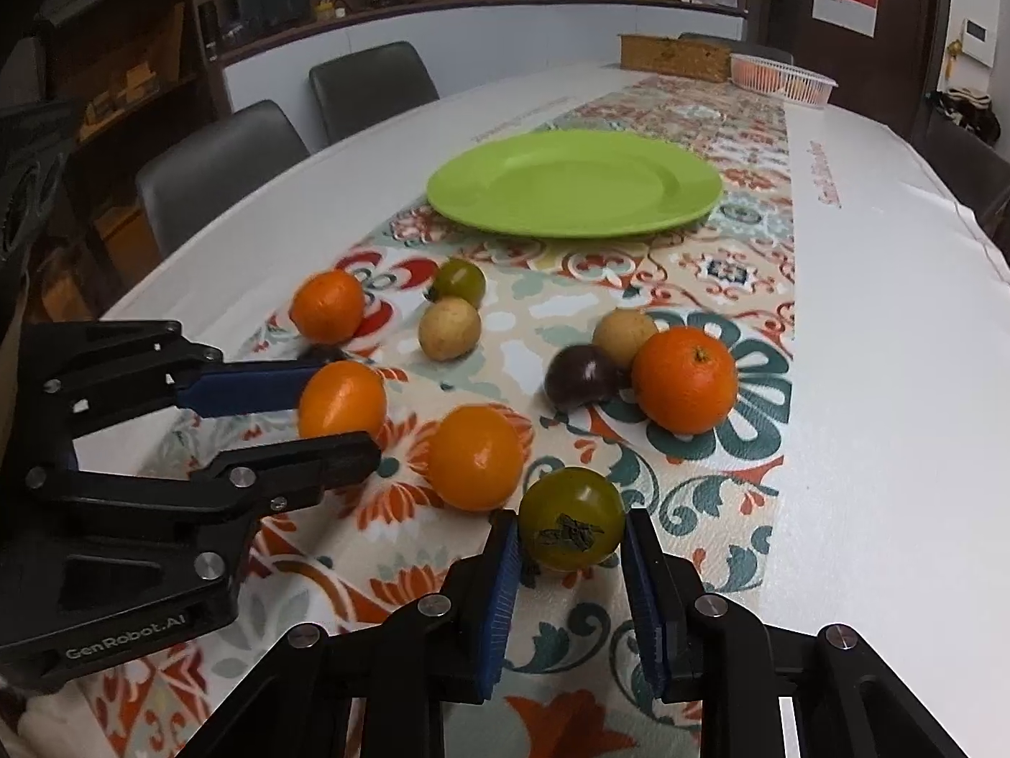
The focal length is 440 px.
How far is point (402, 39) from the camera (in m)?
0.921
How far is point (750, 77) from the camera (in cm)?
73.4
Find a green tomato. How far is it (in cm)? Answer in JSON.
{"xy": [571, 518], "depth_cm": 10.4}
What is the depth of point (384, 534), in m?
0.142
